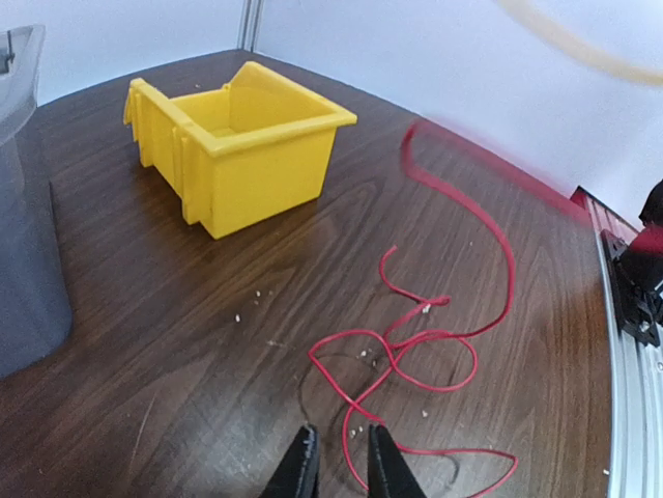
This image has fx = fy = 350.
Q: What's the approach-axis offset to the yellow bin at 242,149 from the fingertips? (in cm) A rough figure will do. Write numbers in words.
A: Thirteen centimetres.
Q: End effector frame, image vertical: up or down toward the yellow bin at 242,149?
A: Up.
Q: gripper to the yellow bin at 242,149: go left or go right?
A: Left.
